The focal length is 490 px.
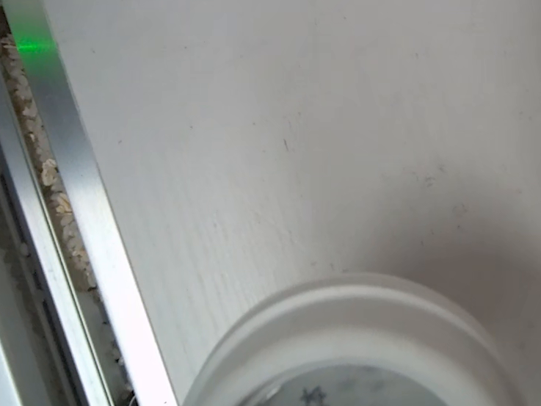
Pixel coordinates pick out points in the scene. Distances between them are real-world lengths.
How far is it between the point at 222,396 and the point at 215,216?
8.7cm

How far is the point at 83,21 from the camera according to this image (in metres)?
0.180

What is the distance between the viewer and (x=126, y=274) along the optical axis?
17.9 cm

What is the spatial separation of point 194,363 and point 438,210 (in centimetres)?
9.1

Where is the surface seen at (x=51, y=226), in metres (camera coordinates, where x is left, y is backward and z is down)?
(0.068, -0.189, 0.007)

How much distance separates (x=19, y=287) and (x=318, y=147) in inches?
4.24

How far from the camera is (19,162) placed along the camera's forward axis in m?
0.192

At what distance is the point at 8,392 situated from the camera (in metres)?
0.185

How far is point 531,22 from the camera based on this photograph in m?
0.145

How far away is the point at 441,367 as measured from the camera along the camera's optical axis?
0.078 metres

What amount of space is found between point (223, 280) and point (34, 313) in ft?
0.213

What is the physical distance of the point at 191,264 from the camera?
0.172m

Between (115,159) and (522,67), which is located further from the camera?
(115,159)

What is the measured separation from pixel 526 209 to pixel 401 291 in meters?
0.081

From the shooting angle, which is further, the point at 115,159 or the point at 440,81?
the point at 115,159

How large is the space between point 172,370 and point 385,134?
3.89 inches

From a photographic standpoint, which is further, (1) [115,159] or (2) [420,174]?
(1) [115,159]

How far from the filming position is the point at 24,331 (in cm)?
18.9

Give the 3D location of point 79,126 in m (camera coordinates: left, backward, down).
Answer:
(0.058, -0.182, -0.023)

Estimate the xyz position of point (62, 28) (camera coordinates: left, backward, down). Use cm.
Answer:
(6.3, -18.2, -5.3)

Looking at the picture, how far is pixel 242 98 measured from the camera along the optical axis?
16.8cm
